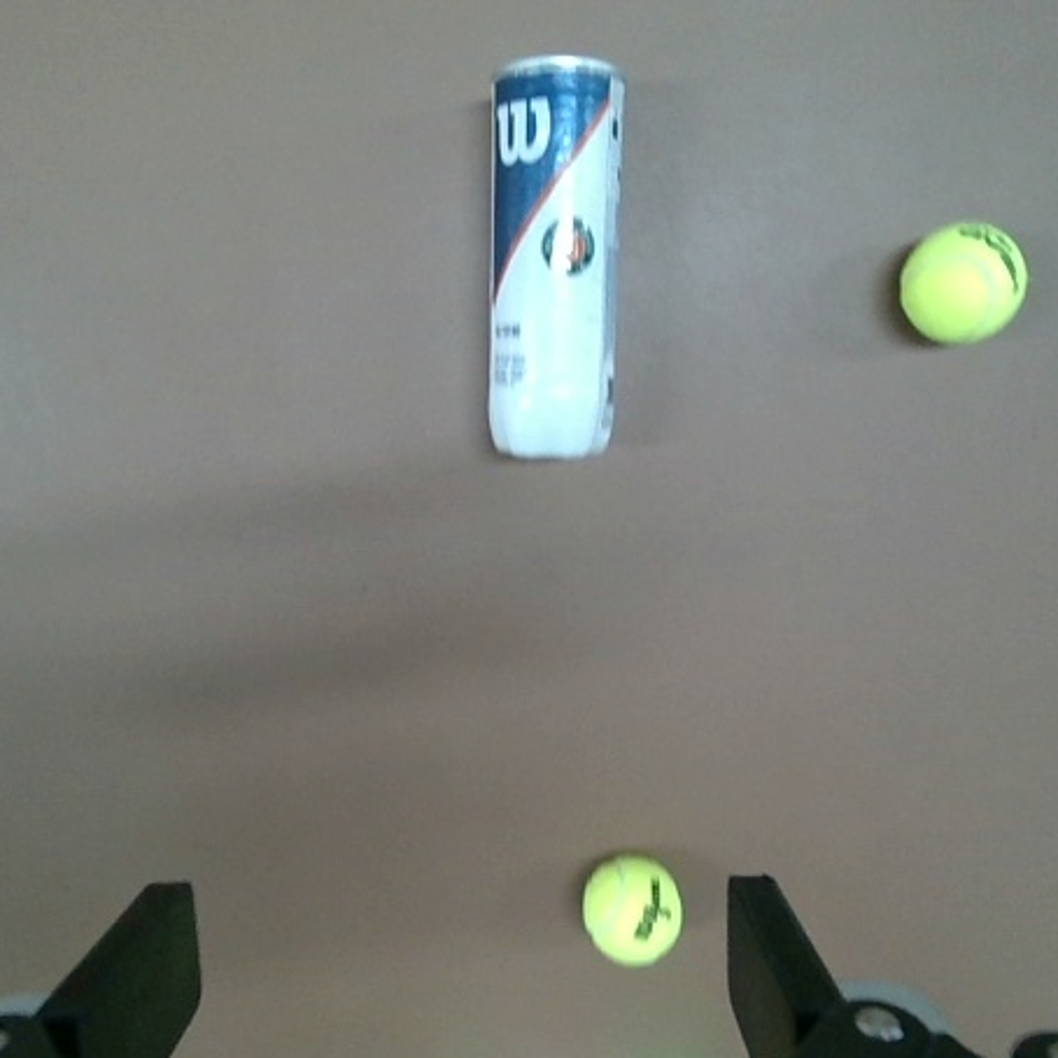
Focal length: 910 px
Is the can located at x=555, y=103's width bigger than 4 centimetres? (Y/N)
Y.
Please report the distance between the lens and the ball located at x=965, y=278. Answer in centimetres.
50.8
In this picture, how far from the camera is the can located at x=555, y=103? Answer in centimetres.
47.2
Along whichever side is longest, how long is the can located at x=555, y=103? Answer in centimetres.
21.3
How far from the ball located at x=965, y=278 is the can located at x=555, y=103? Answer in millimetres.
250
